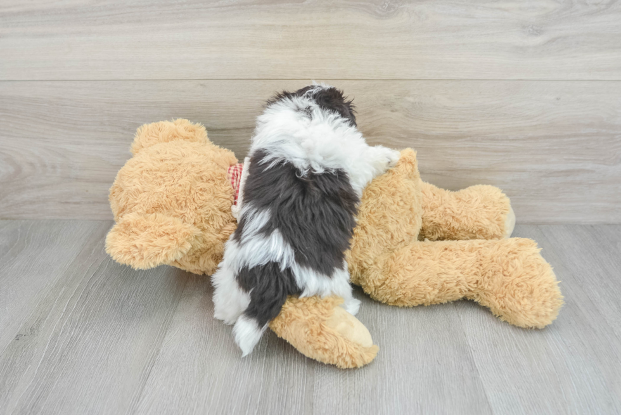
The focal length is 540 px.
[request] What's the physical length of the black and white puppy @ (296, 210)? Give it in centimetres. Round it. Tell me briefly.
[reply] About 27 cm.
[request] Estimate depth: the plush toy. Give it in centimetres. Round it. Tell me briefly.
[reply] The plush toy sits about 59 cm away.
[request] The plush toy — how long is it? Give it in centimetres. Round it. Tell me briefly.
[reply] My estimate is 49 cm.
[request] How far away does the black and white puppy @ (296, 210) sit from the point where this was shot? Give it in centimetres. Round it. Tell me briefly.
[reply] 51 cm or so.
